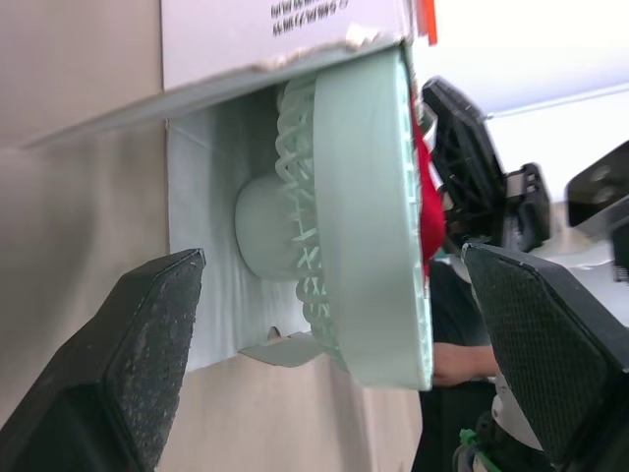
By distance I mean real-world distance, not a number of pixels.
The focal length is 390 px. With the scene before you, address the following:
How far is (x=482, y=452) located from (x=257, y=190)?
283mm

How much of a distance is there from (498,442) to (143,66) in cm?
33.6

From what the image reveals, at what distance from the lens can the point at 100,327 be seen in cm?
6.2

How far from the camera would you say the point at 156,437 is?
6.7 centimetres

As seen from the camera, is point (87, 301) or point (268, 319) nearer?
point (87, 301)

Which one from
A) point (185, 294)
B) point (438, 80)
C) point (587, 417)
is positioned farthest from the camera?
point (438, 80)

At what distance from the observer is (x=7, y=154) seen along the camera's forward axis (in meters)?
0.080

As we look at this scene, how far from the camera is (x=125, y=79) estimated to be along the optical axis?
0.111 meters

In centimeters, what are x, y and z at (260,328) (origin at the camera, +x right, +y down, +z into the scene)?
(-2.5, 4.3, 17.5)

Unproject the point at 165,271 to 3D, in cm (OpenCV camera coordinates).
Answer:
(-3.1, 0.8, 7.9)

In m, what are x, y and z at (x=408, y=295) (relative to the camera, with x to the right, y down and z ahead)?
(0.023, 0.015, 0.096)

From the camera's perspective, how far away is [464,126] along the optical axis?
6.89 inches

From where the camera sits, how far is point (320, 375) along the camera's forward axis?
0.800 ft

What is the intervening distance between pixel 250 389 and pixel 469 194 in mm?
142

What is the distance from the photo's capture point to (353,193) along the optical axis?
9.4 centimetres

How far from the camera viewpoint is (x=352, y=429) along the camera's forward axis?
0.286 meters

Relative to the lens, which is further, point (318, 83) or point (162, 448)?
point (318, 83)

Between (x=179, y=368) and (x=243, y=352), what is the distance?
0.258 ft

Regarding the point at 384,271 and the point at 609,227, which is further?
the point at 609,227

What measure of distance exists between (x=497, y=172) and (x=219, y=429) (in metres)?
0.172

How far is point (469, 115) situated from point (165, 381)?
0.538ft

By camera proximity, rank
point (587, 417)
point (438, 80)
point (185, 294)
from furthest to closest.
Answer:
point (438, 80) → point (185, 294) → point (587, 417)

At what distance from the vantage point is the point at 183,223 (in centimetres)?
13.0
